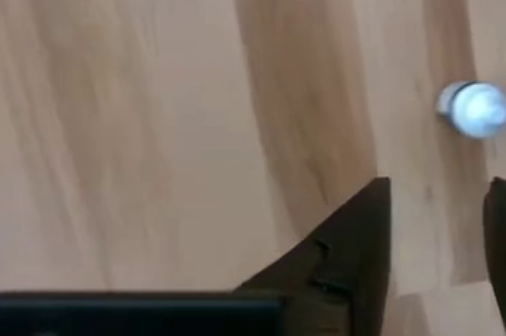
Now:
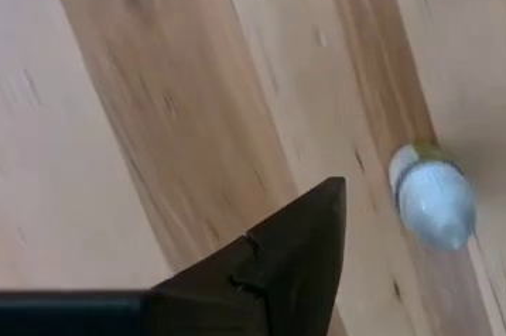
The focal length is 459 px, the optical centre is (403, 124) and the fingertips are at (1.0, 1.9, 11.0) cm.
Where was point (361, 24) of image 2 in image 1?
out of view
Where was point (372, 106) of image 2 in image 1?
[434, 50]
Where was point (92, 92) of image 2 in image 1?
[233, 7]
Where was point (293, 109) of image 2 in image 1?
[376, 43]
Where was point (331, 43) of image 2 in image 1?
out of view
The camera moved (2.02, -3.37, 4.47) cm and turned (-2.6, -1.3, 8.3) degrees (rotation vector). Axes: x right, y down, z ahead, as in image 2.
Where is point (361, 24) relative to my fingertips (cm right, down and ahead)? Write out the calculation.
In image 1: out of view, so can't triangulate
Estimated depth ≈ 13.1 cm
Right of the camera = (x − centre x) × depth ÷ focal length = (361 − 403) × 13.1 ÷ 459 = -1.2 cm
Down from the camera = (y − centre y) × depth ÷ focal length = (24 − 124) × 13.1 ÷ 459 = -2.9 cm
Offset = (right, down, depth) − fingertips = (-1.2, -2.9, 13.1) − (1.0, 1.9, 11.0) = (-2.2, -4.8, 2.1) cm
Between the fingers? no
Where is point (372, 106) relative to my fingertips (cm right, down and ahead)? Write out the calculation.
In image 1: (434, 50)
Lens distortion: small
Without the rotation = (434, 50) rotated by (2.6, 1.3, -8.3) degrees = (432, 24)
Disparity in y = 24 − 106 = -82 px
Pixels from centre = 24 − 124 = -100 px
Depth = (focal length × move down − pixels from centre × move ahead) ÷ disparity = (459 × (-3.37) − (-100) × 4.47) ÷ (-82) = (-1546.83 − (-447)) ÷ (-82) = -1099.83 ÷ (-82) = 13.4 cm
Right of the camera = (x − centre x) × depth ÷ focal length = (372 − 403) × 13.4 ÷ 459 = -0.9 cm
Down from the camera = (y − centre y) × depth ÷ focal length = (106 − 124) × 13.4 ÷ 459 = -0.5 cm
Offset = (right, down, depth) − fingertips = (-0.9, -0.5, 13.4) − (1.0, 1.9, 11.0) = (-1.9, -2.4, 2.4) cm
Between the fingers? no
